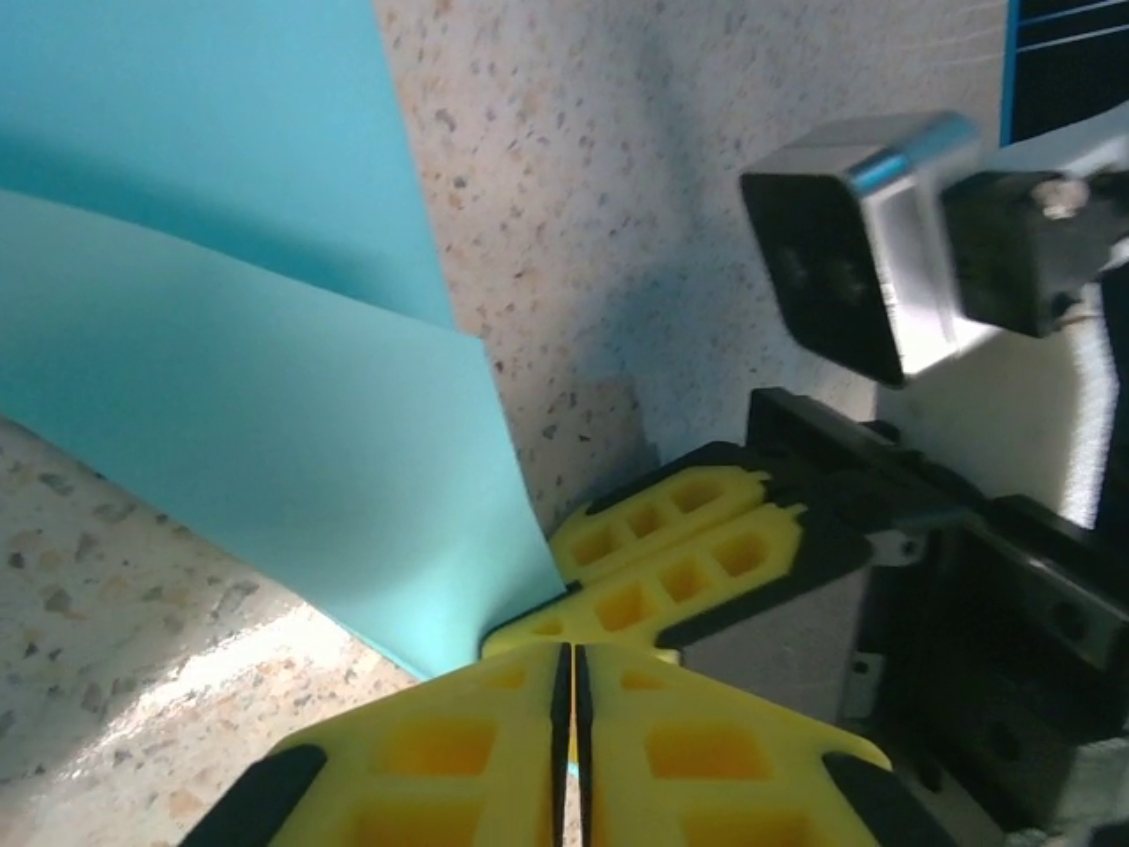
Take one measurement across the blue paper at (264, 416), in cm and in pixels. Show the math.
True size ≈ 3.9 cm
Edges: (194, 529), (341, 296)
Size in the image = sqrt((341 - 194)^2 + (529 - 296)^2) = 275 px
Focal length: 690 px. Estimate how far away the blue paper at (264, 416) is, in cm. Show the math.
Depth = focal length * true size / size in the image = 690 * 3.9 / 275 = 9.8 cm
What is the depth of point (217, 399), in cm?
9.3
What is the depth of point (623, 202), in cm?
16.3
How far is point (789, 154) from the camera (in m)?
0.129
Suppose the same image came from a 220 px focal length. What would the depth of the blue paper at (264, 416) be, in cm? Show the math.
Depth = focal length * true size / size in the image = 220 * 3.9 / 275 = 3.1 cm
